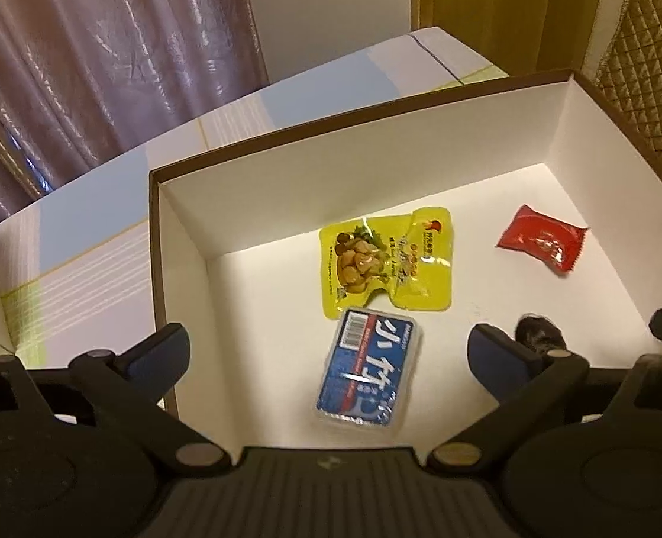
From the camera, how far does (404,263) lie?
1.056 feet

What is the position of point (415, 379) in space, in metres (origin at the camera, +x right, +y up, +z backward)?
(0.056, -0.074, -0.286)

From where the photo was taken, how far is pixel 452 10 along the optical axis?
44.3cm

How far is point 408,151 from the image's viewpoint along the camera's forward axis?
0.977 feet

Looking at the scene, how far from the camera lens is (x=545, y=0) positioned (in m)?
0.48

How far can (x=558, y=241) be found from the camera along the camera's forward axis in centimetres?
31.0

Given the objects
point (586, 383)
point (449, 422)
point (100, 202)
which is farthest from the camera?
point (100, 202)

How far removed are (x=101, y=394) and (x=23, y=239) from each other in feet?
1.29

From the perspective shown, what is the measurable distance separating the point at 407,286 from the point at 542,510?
27.0 centimetres

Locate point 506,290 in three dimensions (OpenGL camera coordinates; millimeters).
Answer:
(131, -18, -313)

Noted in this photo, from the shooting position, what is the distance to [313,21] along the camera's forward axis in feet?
1.75

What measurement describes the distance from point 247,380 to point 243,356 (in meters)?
0.02

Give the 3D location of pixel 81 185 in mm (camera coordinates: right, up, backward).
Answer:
(-254, 79, -394)

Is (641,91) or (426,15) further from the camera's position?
(641,91)

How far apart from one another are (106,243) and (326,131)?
22.7 cm

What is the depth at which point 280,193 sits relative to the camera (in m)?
0.31

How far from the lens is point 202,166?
0.904 ft

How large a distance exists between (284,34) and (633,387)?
67.7 cm

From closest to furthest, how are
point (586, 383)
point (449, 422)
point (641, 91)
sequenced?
point (586, 383) < point (449, 422) < point (641, 91)

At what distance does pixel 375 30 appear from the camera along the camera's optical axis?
1.496 ft

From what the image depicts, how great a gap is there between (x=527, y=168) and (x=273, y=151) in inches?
8.85

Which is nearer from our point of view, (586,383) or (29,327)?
(586,383)

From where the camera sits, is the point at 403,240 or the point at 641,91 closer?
the point at 403,240
